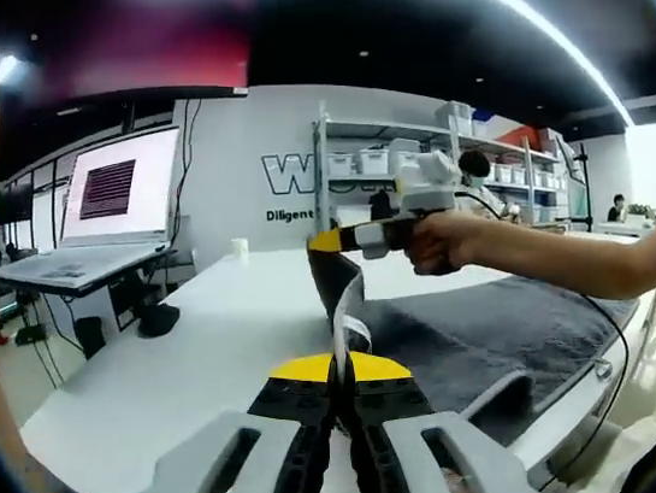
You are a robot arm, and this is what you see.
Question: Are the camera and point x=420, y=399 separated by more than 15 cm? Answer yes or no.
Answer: no

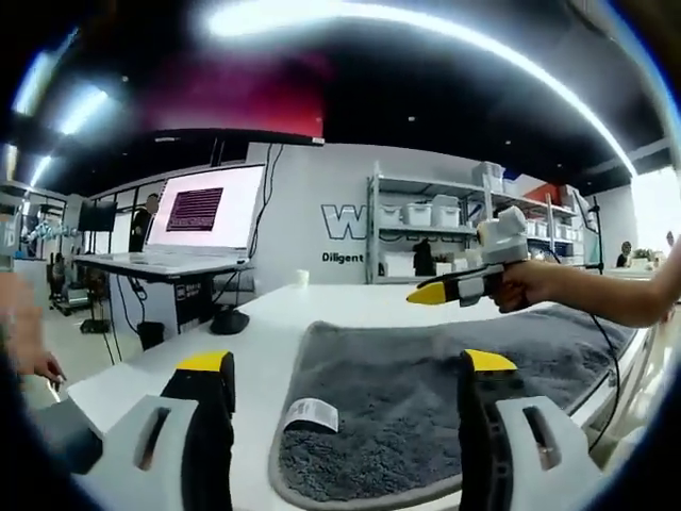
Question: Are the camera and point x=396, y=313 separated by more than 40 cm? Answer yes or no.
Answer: yes

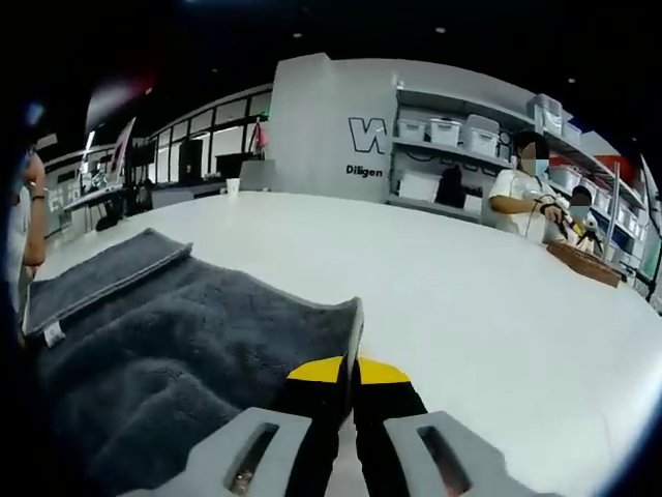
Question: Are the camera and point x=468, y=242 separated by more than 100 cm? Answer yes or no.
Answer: no

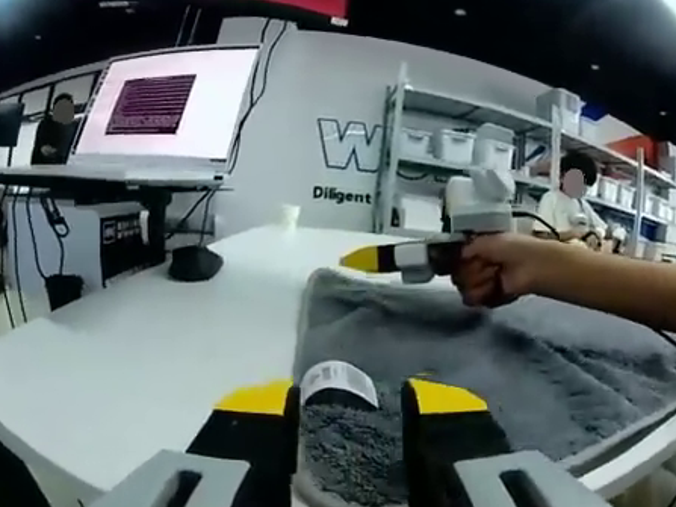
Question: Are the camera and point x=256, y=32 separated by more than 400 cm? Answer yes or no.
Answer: no

